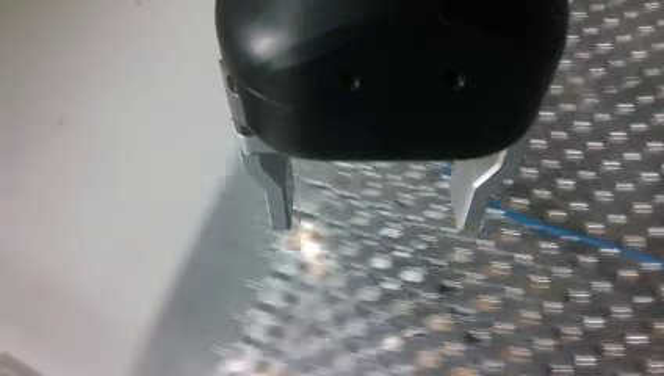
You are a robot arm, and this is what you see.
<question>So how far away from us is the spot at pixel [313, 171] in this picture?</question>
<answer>approximately 0.303 metres</answer>
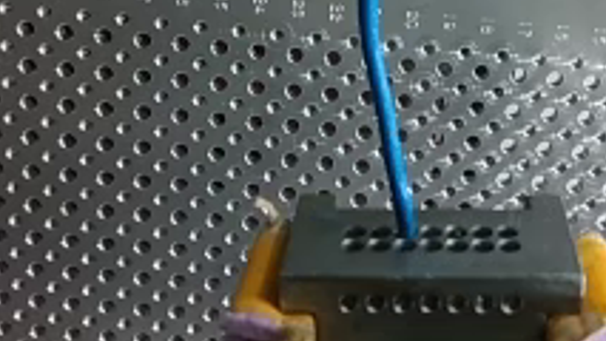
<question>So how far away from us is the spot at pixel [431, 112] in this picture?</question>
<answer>approximately 0.458 metres</answer>
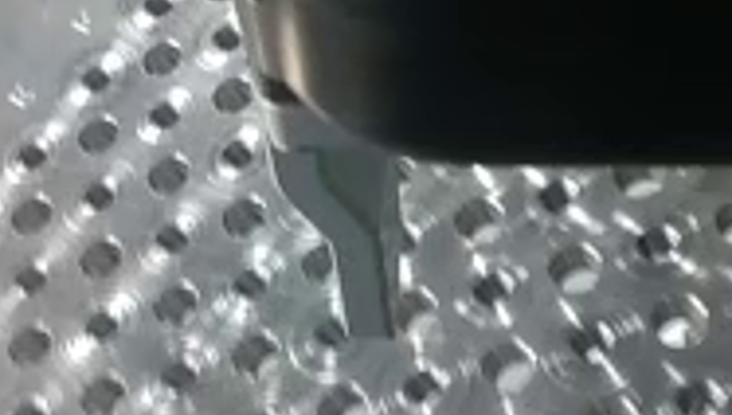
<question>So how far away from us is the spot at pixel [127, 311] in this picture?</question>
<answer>approximately 0.224 metres</answer>
